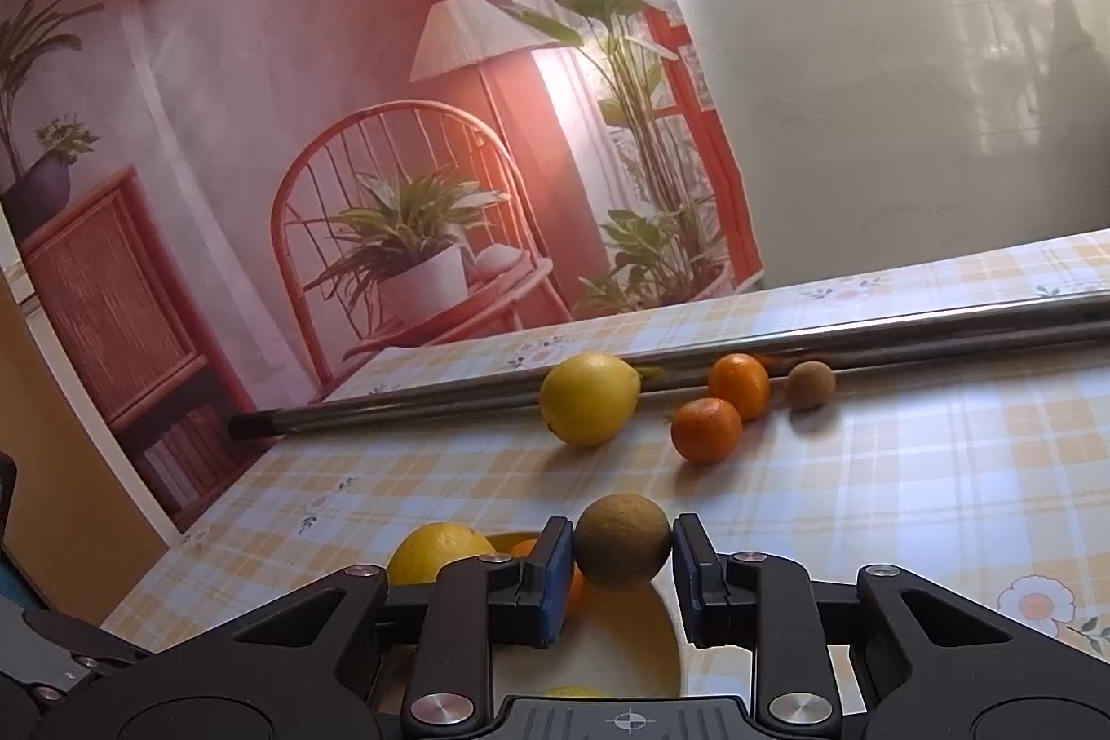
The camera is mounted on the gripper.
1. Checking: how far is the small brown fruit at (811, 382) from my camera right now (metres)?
0.328
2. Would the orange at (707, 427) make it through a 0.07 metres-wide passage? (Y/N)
Y
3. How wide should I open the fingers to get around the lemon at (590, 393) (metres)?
0.055
